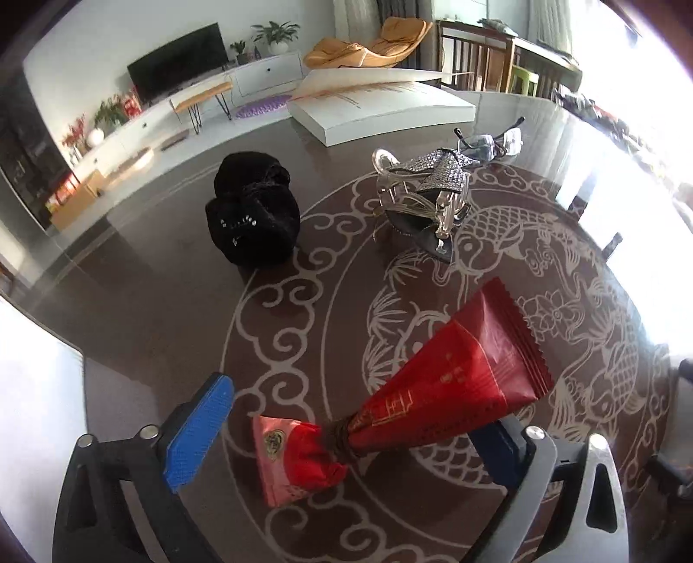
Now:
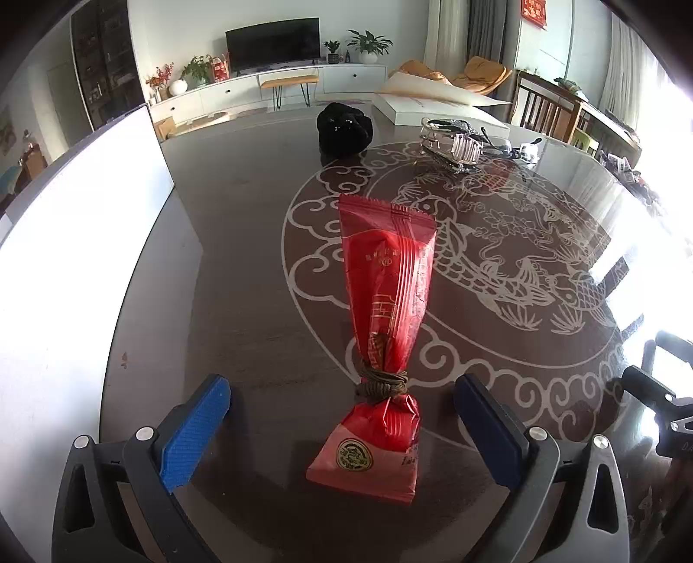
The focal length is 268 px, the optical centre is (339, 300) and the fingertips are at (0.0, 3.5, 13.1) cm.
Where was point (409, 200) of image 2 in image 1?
[390, 343]
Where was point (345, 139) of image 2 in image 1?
[257, 245]
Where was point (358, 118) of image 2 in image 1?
[267, 198]
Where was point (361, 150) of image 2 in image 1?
[288, 249]
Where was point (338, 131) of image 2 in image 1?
[239, 244]
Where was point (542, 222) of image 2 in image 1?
[567, 282]
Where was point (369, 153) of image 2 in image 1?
[302, 231]
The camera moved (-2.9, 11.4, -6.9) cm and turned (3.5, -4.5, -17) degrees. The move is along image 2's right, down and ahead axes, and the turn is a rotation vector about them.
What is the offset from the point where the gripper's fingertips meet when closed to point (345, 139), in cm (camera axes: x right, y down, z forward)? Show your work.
In image 1: (257, 245)
Lens distortion: too large to triangulate
Depth by eye ≈ 20.7 cm
Right of the camera ≈ 0.6 cm
Down from the camera ≈ -14.3 cm
Offset = (right, down, depth) − fingertips = (0.6, -14.3, 20.7) − (0.0, 3.5, 13.1) = (0.6, -17.8, 7.6) cm
Between the fingers? no
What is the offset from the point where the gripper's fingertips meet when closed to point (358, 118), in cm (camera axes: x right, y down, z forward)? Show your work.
In image 1: (267, 198)
Lens distortion: too large to triangulate
Depth by eye ≈ 20.3 cm
Right of the camera ≈ 1.8 cm
Down from the camera ≈ -16.6 cm
Offset = (right, down, depth) − fingertips = (1.8, -16.6, 20.3) − (0.0, 3.5, 13.1) = (1.8, -20.1, 7.2) cm
Between the fingers? no
